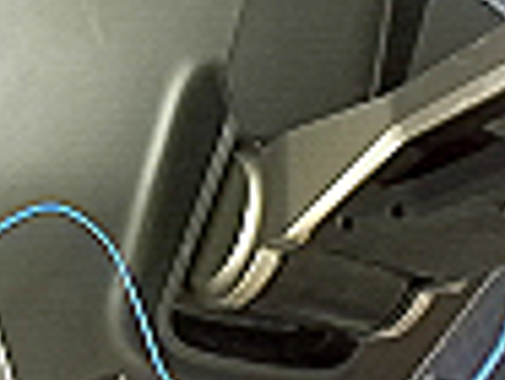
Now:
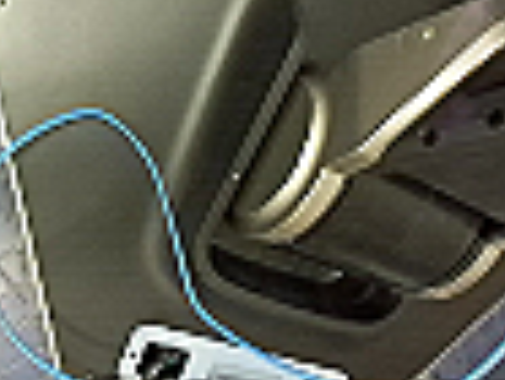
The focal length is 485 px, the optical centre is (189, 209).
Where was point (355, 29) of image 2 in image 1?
[282, 99]
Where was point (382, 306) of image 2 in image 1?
[341, 350]
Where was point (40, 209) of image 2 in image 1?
[5, 301]
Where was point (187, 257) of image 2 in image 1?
[153, 330]
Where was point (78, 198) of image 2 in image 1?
[41, 286]
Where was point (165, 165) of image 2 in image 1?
[121, 243]
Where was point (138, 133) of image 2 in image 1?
[94, 218]
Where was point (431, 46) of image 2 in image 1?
[340, 124]
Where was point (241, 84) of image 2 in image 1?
[183, 163]
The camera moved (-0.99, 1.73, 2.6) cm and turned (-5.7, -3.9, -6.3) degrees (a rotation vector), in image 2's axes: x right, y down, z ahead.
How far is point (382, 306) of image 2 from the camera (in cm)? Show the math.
In image 1: (341, 350)
Lens distortion: small
With the camera's turn undone = (341, 350) rotated by (5.7, 3.9, 6.3) degrees = (360, 319)
Parallax in x = 360 − 382 = -22 px
Pixels from centre = 360 − 189 = 171 px
Depth = (focal length × move right − pixels from centre × move ahead) / parallax = (485 × (-0.99) − 171 × 2.6) / (-22) = (-480.15 − 444.6) / (-22) = -924.75 / (-22) = 42.0 cm
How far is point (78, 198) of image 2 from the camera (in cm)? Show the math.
In image 1: (41, 286)
Lens distortion: small
With the camera's turn undone = (41, 286) rotated by (5.7, 3.9, 6.3) degrees = (73, 222)
Parallax in y = 222 − 198 = 24 px
Pixels from centre = 222 − 209 = 13 px
Depth = (focal length × move down − pixels from centre × move ahead) / parallax = (485 × 1.73 − 13 × 2.6) / 24 = (839.05 − 33.8) / 24 = 805.25 / 24 = 33.6 cm
